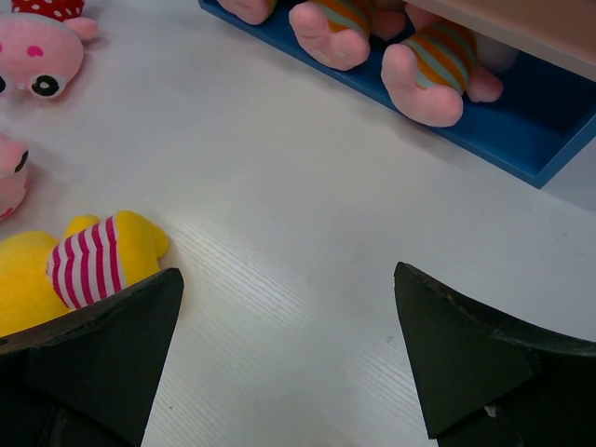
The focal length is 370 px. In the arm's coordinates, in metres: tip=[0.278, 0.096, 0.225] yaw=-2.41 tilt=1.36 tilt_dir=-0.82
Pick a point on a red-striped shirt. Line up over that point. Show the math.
Red-striped shirt: at (86, 274)
Going straight down, the gripper lands at: (313, 352)
Gap right in the image ~ -0.176 m
Gap up in the image ~ 0.051 m
Image right, in the arm's axes = (cos(yaw), sin(yaw)) = (cos(-2.41), sin(-2.41)) = (-0.744, -0.668)
Image up, in the arm's axes = (-sin(yaw), cos(yaw)) = (0.668, -0.744)
Move = gap right * image right + gap up * image up = -0.176 * (-0.744, -0.668) + 0.051 * (0.668, -0.744) = (0.165, 0.080) m
Goal = tip + move = (0.278, 0.096) + (0.165, 0.080) = (0.443, 0.176) m
Distance to move = sqrt(0.165**2 + 0.080**2) = 0.183 m
Lined up before moving (within 0.02 m)? 0.183 >= 0.02, so no
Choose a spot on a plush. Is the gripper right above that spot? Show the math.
Plush: at (52, 277)
Going straight down, the gripper lands at: (313, 352)
Gap right in the image ~ -0.205 m
Gap up in the image ~ 0.050 m
Image right, in the arm's axes = (cos(yaw), sin(yaw)) = (cos(-2.41), sin(-2.41)) = (-0.744, -0.668)
Image up, in the arm's axes = (-sin(yaw), cos(yaw)) = (0.668, -0.744)
Move = gap right * image right + gap up * image up = -0.205 * (-0.744, -0.668) + 0.050 * (0.668, -0.744) = (0.186, 0.100) m
Goal = tip + move = (0.278, 0.096) + (0.186, 0.100) = (0.464, 0.196) m
Distance to move = sqrt(0.186**2 + 0.100**2) = 0.211 m
Lined up (within 0.02 m)? 0.211 >= 0.02, so no
